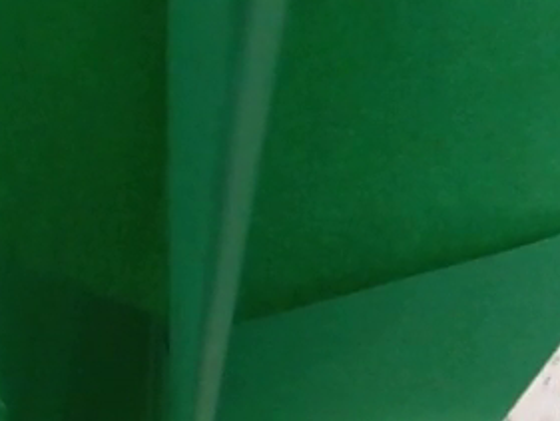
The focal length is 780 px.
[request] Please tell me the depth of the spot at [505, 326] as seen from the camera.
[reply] 0.104 metres
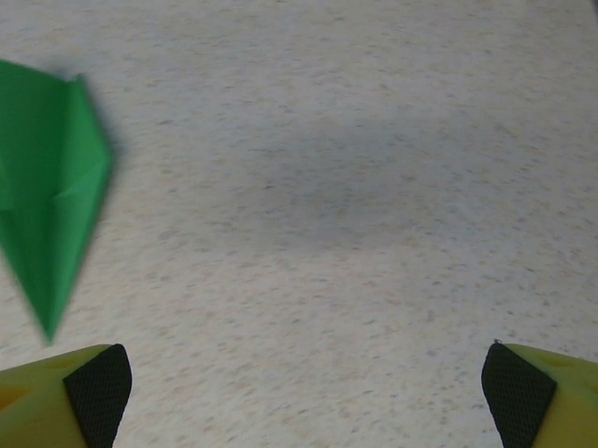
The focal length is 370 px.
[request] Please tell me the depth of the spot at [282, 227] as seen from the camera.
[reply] 0.276 metres
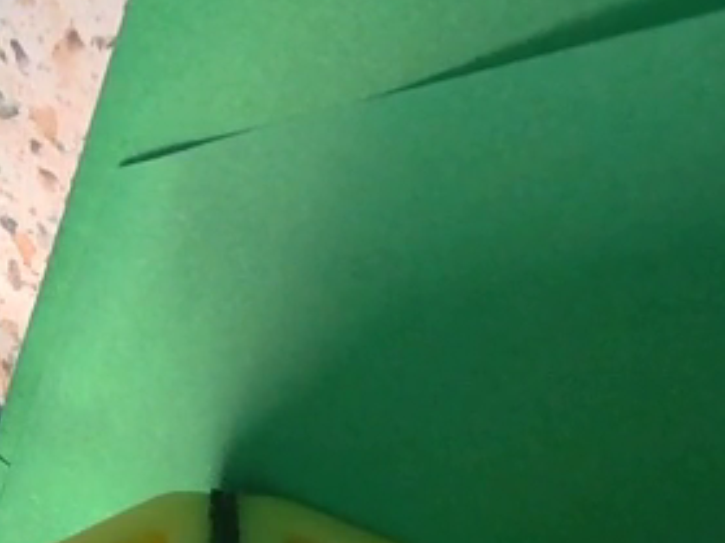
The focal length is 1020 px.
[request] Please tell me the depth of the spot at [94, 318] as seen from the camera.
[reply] 0.098 metres
